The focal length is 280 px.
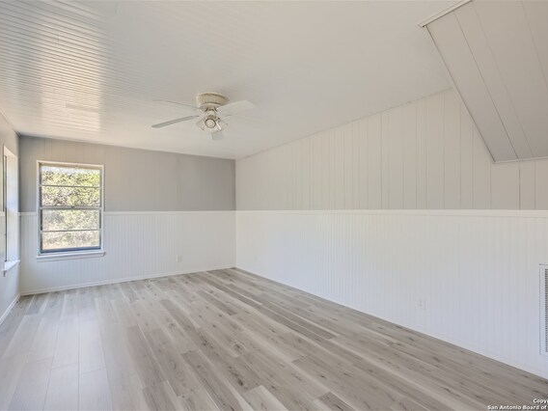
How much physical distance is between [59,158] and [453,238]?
5.89m

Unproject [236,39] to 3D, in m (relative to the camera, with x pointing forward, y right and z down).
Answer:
(1.98, -0.27, -1.18)

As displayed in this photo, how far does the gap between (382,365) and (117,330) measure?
2825 millimetres

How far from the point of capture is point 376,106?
130 inches

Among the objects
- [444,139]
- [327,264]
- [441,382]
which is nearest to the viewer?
[441,382]

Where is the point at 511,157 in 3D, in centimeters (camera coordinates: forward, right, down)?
(249, 207, -41)

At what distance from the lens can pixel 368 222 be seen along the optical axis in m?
3.69

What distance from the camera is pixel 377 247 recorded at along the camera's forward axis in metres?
3.58

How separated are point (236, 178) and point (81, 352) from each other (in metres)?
4.56

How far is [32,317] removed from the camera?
3497 mm

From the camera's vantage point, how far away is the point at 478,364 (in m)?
2.51

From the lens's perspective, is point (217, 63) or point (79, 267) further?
point (79, 267)

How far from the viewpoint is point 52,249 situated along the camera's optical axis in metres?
4.72

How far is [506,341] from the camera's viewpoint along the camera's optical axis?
253 centimetres

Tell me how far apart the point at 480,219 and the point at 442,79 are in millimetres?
1362

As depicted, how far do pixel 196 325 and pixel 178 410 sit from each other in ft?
4.66

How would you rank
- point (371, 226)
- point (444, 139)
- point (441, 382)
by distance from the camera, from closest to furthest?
1. point (441, 382)
2. point (444, 139)
3. point (371, 226)

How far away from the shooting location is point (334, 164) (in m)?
4.20

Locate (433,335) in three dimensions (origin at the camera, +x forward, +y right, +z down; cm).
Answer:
(301, 169, 138)

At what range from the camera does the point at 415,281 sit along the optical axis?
126 inches

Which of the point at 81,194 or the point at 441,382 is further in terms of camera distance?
the point at 81,194

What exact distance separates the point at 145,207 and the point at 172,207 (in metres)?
0.53
